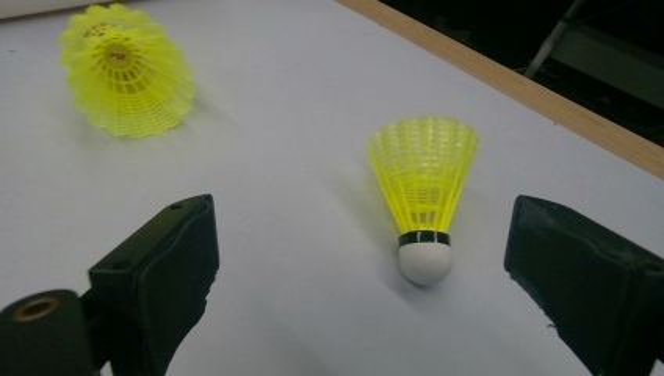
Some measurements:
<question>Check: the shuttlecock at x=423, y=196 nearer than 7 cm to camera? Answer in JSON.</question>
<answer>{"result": false}</answer>
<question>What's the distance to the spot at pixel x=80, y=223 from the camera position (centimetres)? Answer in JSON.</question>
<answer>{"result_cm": 17.1}</answer>
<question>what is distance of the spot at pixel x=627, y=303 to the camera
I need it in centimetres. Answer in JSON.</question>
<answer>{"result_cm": 6.1}</answer>
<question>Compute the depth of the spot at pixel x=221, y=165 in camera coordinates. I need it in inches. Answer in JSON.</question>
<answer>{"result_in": 8.3}</answer>
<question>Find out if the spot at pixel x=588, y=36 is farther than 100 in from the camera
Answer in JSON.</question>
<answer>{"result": false}</answer>
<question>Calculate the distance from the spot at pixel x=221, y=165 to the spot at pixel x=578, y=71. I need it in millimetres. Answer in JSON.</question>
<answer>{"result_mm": 1658}</answer>
